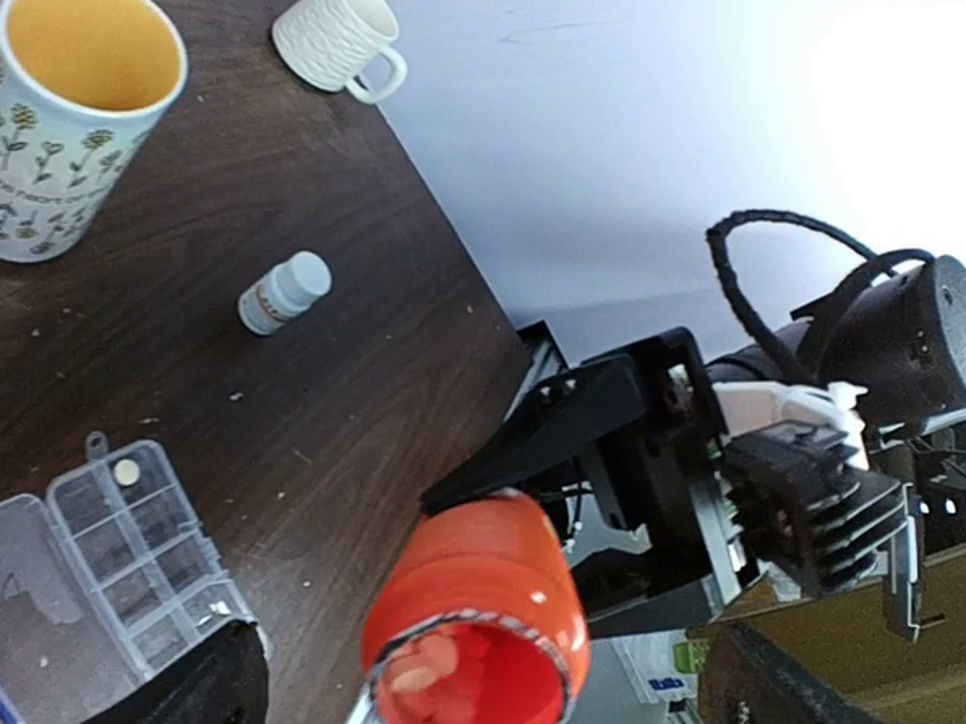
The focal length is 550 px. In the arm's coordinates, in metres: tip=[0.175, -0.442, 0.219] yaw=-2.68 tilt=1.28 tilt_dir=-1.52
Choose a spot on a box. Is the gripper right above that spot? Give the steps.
Box: at (104, 540)
Where the gripper would land: (419, 667)
Gap right in the image ≈ -0.026 m
Gap up in the image ≈ 0.050 m
Image right, in the arm's axes = (cos(yaw), sin(yaw)) = (cos(-2.68), sin(-2.68)) = (-0.895, -0.445)
Image up, in the arm's axes = (-sin(yaw), cos(yaw)) = (0.445, -0.895)
Move = gap right × image right + gap up × image up = -0.026 × (-0.895, -0.445) + 0.050 × (0.445, -0.895) = (0.046, -0.033) m
Target = tip + move = (0.175, -0.442) + (0.046, -0.033) = (0.221, -0.475) m
Distance to move = √(0.046² + (-0.033)²) = 0.057 m
Lined up (within 0.02 m)? 0.057 ≥ 0.02, so no
